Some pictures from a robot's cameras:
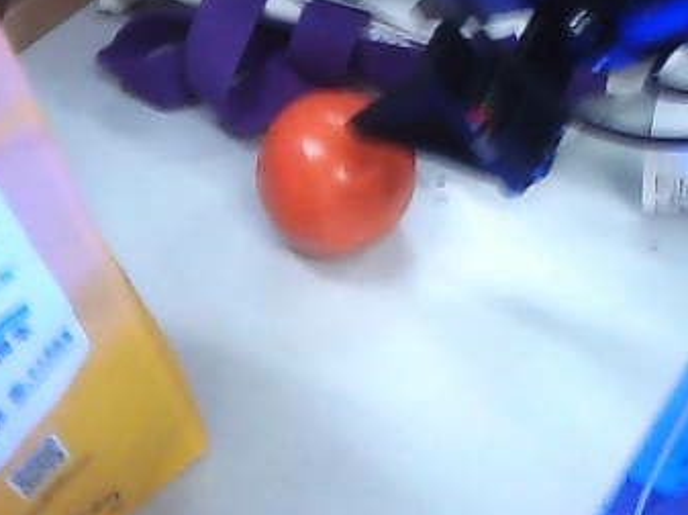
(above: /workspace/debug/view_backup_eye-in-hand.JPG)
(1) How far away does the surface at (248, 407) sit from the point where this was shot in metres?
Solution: 0.418
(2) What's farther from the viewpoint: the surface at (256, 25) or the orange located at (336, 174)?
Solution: surface at (256, 25)
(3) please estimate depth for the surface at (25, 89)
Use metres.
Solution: 0.228
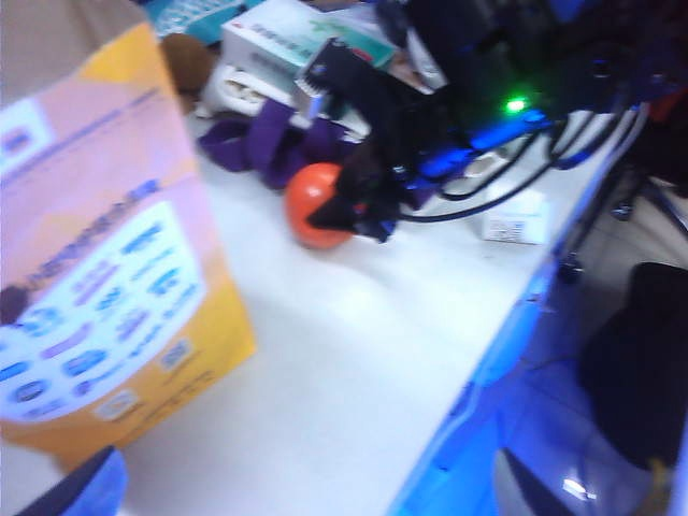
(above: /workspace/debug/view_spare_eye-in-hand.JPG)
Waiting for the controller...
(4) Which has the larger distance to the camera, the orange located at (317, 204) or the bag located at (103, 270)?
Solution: orange
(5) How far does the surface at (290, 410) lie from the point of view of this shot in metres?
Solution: 0.373
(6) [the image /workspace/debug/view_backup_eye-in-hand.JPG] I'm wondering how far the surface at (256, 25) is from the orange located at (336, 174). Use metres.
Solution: 0.125
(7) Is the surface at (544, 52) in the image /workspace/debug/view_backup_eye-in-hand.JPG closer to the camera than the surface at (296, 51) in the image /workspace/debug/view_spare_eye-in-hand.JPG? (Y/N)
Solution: Y
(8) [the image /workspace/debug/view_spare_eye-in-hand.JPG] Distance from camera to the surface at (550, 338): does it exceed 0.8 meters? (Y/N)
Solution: Y
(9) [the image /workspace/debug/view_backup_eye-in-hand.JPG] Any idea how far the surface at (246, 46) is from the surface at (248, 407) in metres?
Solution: 0.196
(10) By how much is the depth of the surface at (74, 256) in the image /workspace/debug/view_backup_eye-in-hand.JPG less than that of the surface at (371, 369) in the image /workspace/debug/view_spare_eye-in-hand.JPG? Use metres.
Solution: 0.120
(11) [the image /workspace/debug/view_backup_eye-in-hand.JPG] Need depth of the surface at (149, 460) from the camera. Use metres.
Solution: 0.369
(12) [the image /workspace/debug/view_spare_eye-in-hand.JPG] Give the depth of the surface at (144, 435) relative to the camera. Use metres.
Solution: 0.358
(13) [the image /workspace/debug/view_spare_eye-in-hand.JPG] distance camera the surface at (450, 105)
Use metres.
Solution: 0.331
